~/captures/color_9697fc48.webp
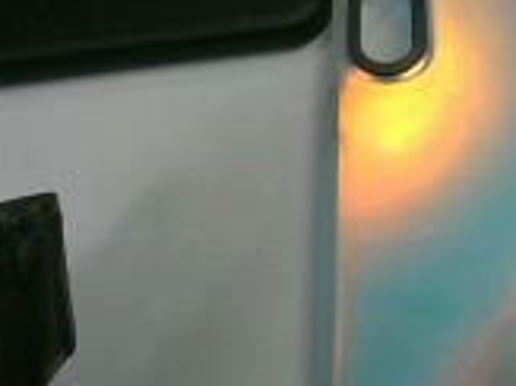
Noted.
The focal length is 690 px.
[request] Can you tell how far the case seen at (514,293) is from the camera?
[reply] 0.141 meters
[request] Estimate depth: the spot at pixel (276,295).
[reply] 0.156 meters
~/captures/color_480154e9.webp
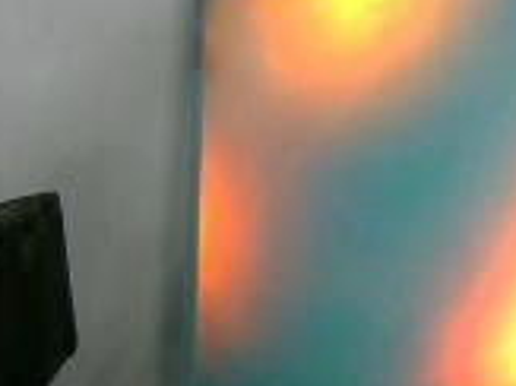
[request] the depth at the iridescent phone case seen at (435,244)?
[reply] 0.101 meters
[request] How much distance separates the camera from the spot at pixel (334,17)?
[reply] 0.111 meters
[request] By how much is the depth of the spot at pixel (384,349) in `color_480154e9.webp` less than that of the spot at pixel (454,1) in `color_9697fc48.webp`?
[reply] 0.068 meters
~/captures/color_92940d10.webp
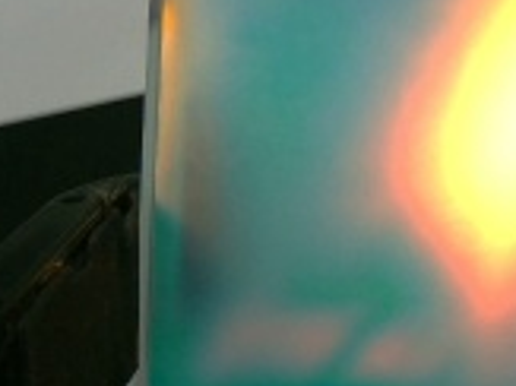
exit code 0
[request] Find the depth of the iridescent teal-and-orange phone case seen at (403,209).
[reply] 0.080 meters
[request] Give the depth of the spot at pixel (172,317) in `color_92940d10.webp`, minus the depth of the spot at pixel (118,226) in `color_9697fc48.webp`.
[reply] -0.087 meters
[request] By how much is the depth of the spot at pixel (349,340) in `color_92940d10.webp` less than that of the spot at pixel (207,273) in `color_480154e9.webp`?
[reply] 0.027 meters
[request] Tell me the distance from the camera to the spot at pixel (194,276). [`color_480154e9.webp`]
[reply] 0.108 meters
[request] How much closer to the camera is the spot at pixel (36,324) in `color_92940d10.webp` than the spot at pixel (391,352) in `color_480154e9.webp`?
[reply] 0.029 meters
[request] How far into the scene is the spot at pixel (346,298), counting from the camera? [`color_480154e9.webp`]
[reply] 0.102 meters
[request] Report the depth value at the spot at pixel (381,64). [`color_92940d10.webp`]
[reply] 0.083 meters
